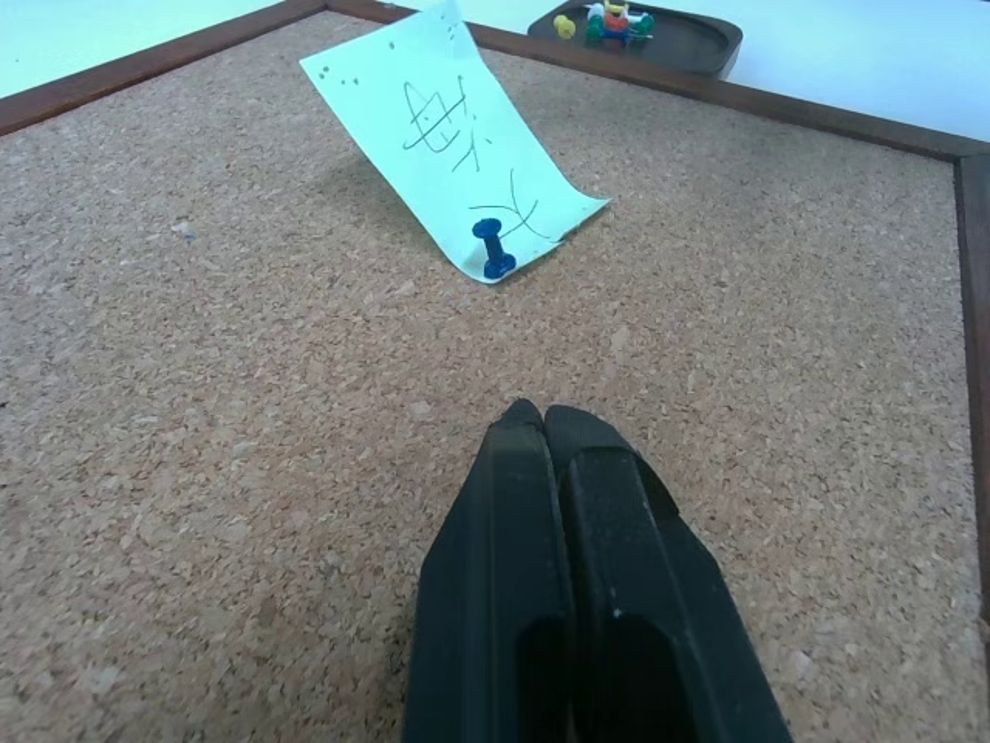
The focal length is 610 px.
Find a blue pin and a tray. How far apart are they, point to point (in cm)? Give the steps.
Blue pin: pixel (492, 249), depth ≈ 13.7 cm
Tray: pixel (681, 37), depth ≈ 27.8 cm
Gap across the image ≈ 15.6 cm
Depth gap = 27.8 - 13.7 = 14.1 cm
Total distance = √(gap across the image² + depth gap²) = √(15.6² + 14.1²) = 21.0 cm
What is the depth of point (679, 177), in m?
0.181
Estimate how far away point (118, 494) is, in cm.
9.8
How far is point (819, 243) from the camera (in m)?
0.161
